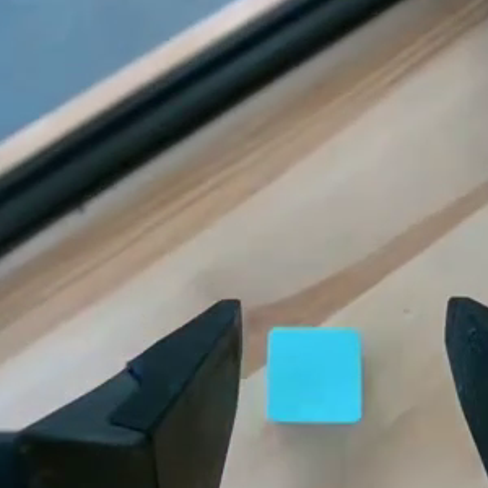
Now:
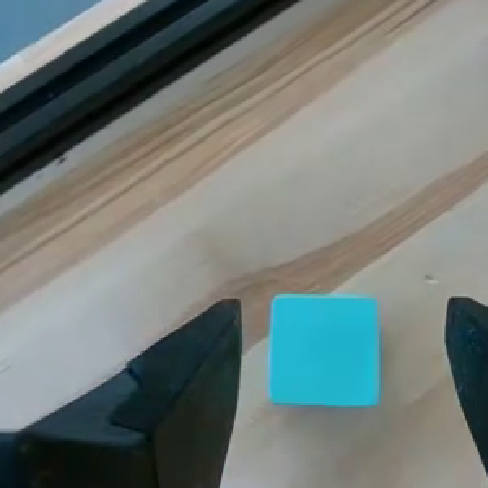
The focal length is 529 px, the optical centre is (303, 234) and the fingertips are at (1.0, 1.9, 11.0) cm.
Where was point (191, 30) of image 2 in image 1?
[197, 99]
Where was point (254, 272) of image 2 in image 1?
[252, 309]
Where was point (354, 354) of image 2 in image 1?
[340, 377]
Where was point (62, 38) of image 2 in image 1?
[82, 106]
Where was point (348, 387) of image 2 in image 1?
[336, 406]
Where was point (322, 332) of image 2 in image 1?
[313, 359]
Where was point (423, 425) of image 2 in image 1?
[403, 443]
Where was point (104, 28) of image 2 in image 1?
[123, 98]
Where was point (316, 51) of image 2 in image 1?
[305, 116]
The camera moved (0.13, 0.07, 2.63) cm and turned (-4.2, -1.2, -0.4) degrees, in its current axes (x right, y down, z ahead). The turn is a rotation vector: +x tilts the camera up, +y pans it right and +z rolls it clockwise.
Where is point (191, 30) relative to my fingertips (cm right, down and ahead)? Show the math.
Same point in image 1: (197, 99)
Lens distortion: small
With the camera's turn undone = (197, 99) rotated by (4.2, 1.2, 0.4) degrees = (207, 57)
Disparity in y = 57 - 30 = 27 px
Pixels from centre = 57 - 234 = -177 px
Depth = (focal length * move down - pixels from centre * move ahead) / disparity = (529 * 0.07 - (-177) * 2.63) / 27 = (37.03 - (-465.51)) / 27 = 502.54 / 27 = 18.6 cm
Right of the camera = (x - centre x) * depth / focal length = (191 - 303) * 18.6 / 529 = -3.9 cm
Down from the camera = (y - centre y) * depth / focal length = (30 - 234) * 18.6 / 529 = -7.2 cm
From the fingertips = (right, down, depth) - fingertips = (-3.9, -7.2, 18.6) - (1.0, 1.9, 11.0) = (-4.9, -9.1, 7.6) cm
Between the fingers? no
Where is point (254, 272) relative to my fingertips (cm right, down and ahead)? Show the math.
Same point in image 1: (252, 309)
Lens distortion: small
With the camera's turn undone = (252, 309) rotated by (4.2, 1.2, 0.4) degrees = (263, 269)
Disparity in x = 263 - 254 = 9 px, too small to triangulate
Depth ≈ 17.7 cm
Right of the camera = (x - centre x) * depth / focal length = (254 - 303) * 17.7 / 529 = -1.6 cm
Down from the camera = (y - centre y) * depth / focal length = (272 - 234) * 17.7 / 529 = 1.3 cm
From the fingertips = (right, down, depth) - fingertips = (-1.6, 1.3, 17.7) - (1.0, 1.9, 11.0) = (-2.6, -0.6, 6.7) cm
Between the fingers? no
